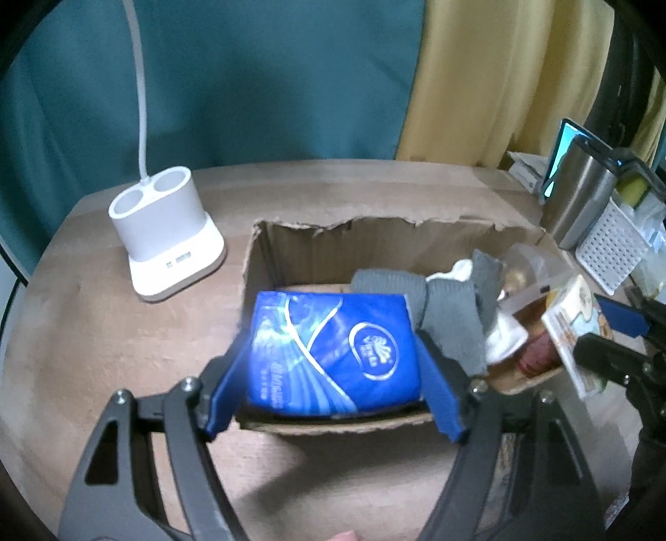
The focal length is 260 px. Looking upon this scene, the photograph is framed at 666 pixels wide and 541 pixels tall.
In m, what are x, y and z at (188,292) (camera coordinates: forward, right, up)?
(0.199, -0.126, -0.021)

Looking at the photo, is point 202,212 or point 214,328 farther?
point 202,212

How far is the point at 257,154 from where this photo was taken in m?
0.338

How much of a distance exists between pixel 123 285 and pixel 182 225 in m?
0.092

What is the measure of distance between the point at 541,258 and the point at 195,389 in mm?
211

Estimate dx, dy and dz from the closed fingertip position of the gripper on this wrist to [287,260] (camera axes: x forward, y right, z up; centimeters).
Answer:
(4.5, -3.0, 4.0)

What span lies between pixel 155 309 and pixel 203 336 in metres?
0.059

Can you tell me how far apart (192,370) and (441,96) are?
1.404ft

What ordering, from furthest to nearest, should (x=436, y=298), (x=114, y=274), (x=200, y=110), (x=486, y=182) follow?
(x=486, y=182), (x=200, y=110), (x=114, y=274), (x=436, y=298)

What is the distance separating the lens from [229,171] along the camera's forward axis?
33.5 cm

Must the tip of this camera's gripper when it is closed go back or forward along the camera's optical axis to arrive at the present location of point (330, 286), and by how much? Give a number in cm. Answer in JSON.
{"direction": "forward", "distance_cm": 6.7}

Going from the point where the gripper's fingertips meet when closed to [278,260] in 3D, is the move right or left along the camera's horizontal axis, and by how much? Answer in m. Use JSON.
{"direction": "left", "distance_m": 0.037}

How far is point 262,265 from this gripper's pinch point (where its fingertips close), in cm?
6.6

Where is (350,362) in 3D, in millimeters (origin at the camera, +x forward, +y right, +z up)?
(95, 7, -37)

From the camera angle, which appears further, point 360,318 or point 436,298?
point 436,298

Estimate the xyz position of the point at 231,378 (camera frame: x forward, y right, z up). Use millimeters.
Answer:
(78, -35, -38)

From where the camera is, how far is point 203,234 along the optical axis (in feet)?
0.751

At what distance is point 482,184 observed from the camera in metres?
0.353

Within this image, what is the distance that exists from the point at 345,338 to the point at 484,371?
3.23 inches

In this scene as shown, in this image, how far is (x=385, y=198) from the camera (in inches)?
12.01

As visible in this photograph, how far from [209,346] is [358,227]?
0.454 ft

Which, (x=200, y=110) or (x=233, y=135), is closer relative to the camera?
(x=200, y=110)

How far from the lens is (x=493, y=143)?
0.357 meters

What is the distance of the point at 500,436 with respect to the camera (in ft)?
0.149

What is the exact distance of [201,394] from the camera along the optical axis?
66mm

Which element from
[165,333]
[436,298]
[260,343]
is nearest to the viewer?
[260,343]

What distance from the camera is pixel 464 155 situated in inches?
14.66
